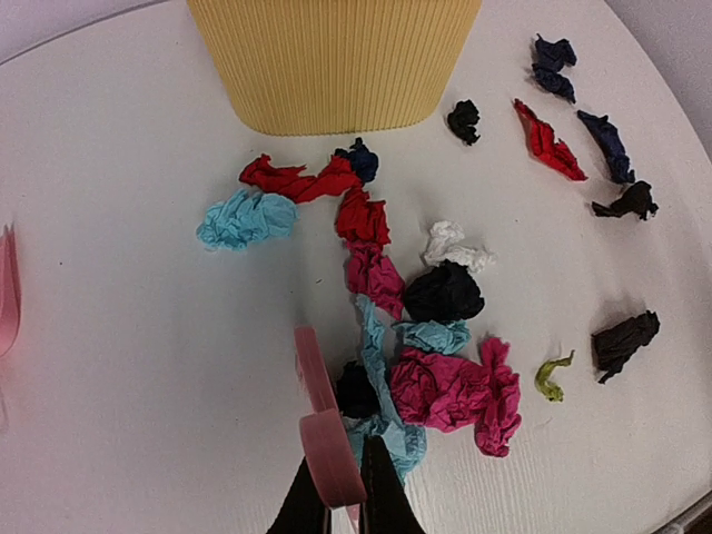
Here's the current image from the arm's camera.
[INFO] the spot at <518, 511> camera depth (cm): 21.7
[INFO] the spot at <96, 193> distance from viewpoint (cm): 29.5
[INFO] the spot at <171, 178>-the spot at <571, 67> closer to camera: spot at <171, 178>
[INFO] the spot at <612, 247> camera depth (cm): 28.7
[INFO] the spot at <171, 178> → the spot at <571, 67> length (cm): 46.0
